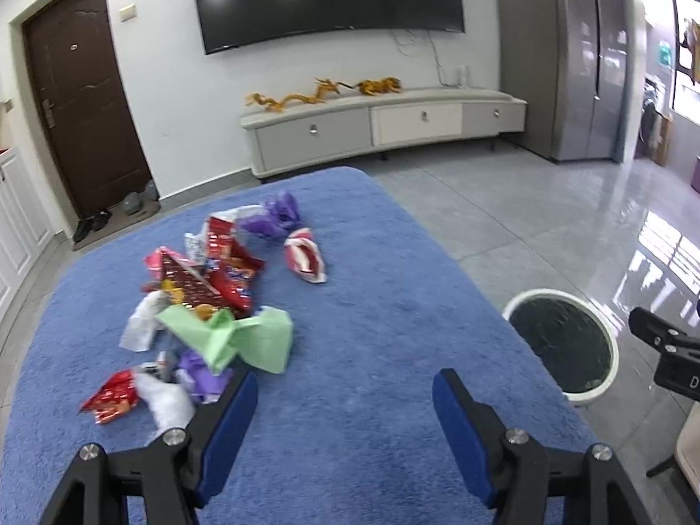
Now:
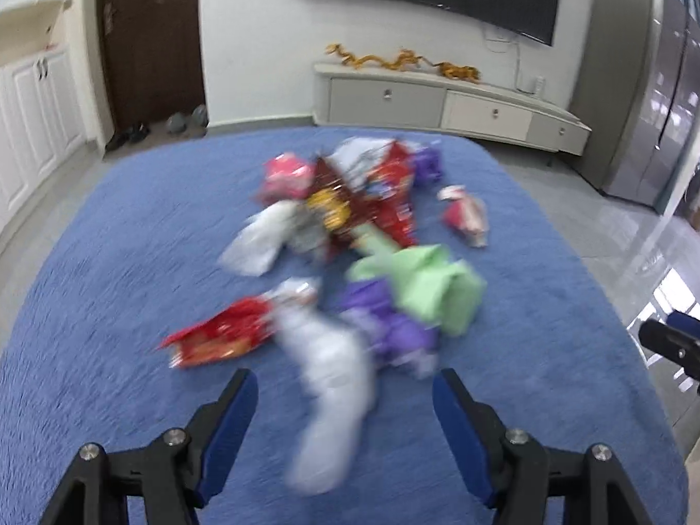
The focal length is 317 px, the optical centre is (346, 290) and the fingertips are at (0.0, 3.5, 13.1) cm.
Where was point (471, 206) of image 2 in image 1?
[301, 248]
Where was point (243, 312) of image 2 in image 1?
[118, 381]
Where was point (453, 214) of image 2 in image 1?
[289, 259]
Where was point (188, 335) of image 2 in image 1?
[91, 402]
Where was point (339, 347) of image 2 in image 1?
[169, 399]
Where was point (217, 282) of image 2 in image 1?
[124, 360]
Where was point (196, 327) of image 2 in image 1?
[94, 396]
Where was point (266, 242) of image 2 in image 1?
[148, 323]
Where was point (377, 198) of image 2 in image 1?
[211, 270]
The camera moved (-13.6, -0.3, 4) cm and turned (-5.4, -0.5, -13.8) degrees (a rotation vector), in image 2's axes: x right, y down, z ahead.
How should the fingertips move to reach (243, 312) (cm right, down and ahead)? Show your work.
Match in image 1: (118, 381)
Lens distortion: too large to triangulate
Depth by eye: about 16.8 cm
Right of the camera: about -5.7 cm
Down from the camera: about 1.3 cm
From the fingertips = (right, down, depth) - fingertips = (-5.7, 1.3, 16.8) - (0.0, 3.5, 13.1) = (-5.7, -2.2, 3.7) cm
Is that point where the fingertips would close? no
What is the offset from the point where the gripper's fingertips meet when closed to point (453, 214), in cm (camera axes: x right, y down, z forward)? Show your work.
Match in image 1: (289, 259)
Lens distortion: small
With the camera's turn undone = (289, 259) rotated by (5.4, 0.5, 13.8) degrees = (304, 216)
Shift in x = 304 - 453 = -149 px
Pixels from centre = 304 - 346 = -42 px
Depth = (focal length * move right - pixels from centre * move ahead) / shift = (317 * (-13.6) - (-42) * 4) / (-149) = (-4311.2 - (-168)) / (-149) = -4143.2 / (-149) = 27.8 cm
Right of the camera: about 10.0 cm
Down from the camera: about -7.1 cm
From the fingertips = (right, down, depth) - fingertips = (10.0, -7.1, 27.8) - (0.0, 3.5, 13.1) = (10.0, -10.6, 14.7) cm
Is that point where the fingertips would close? no
